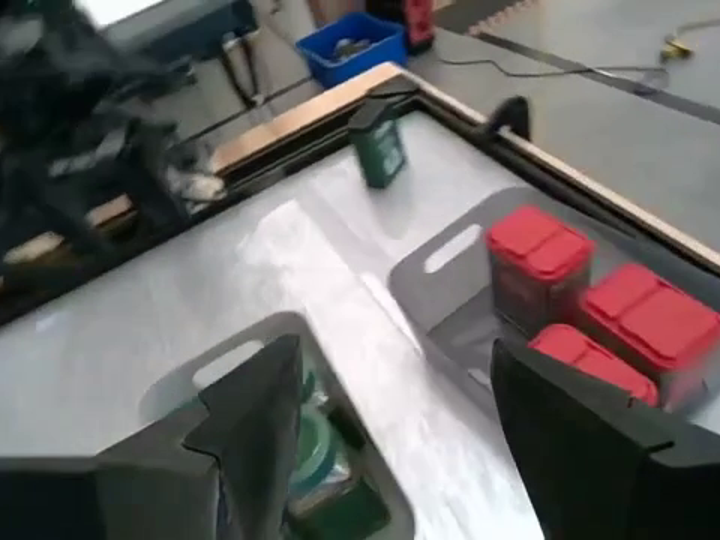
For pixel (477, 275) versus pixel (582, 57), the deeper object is pixel (582, 57).
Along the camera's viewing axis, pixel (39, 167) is 31.3 cm out.
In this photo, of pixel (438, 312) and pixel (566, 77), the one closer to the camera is pixel (438, 312).
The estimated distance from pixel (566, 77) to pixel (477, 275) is 209.8 cm.
